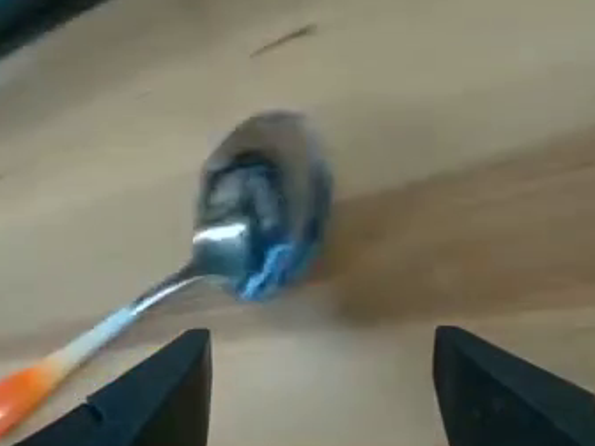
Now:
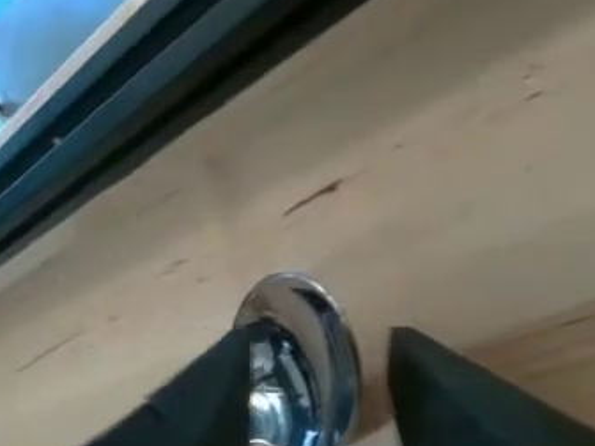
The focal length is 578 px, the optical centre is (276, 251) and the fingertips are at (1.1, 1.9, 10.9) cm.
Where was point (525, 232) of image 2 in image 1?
[476, 84]
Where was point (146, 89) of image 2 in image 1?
out of view
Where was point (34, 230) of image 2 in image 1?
out of view
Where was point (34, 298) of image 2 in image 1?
out of view
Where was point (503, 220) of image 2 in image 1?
[459, 71]
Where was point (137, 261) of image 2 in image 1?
[99, 92]
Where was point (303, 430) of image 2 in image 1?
[265, 250]
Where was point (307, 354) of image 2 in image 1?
[285, 183]
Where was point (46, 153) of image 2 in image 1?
out of view
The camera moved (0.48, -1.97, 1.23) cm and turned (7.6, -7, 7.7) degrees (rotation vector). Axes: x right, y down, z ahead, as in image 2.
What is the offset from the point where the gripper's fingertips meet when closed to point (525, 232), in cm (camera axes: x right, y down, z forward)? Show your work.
In image 1: (476, 84)
Lens distortion: small
Without the rotation = (476, 84) rotated by (-7.6, 7, -7.7) degrees = (531, 128)
Shift in y = 128 − 232 = -104 px
Pixels from centre = 128 − 251 = -123 px
Depth = (focal length × move down − pixels from centre × move ahead) / shift = (578 × (-1.97) − (-123) × 1.23) / (-104) = (-1138.66 − (-151.29)) / (-104) = -987.37 / (-104) = 9.5 cm
Right of the camera = (x − centre x) × depth / focal length = (525 − 276) × 9.5 / 578 = 4.1 cm
Down from the camera = (y − centre y) × depth / focal length = (232 − 251) × 9.5 / 578 = -0.3 cm
From the fingertips = (right, down, depth) − fingertips = (4.1, -0.3, 9.5) − (1.1, 1.9, 10.9) = (3.0, -2.2, -1.4) cm
Between the fingers? no
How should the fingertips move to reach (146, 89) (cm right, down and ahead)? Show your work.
In image 1: out of view, so can't triangulate
Depth ≈ 13.4 cm
Right of the camera = (x − centre x) × depth / focal length = (146 − 276) × 13.4 / 578 = -3.0 cm
Down from the camera = (y − centre y) × depth / focal length = (89 − 251) × 13.4 / 578 = -3.8 cm
From the fingertips = (right, down, depth) − fingertips = (-3.0, -3.8, 13.4) − (1.1, 1.9, 10.9) = (-4.1, -5.7, 2.5) cm
Between the fingers? no
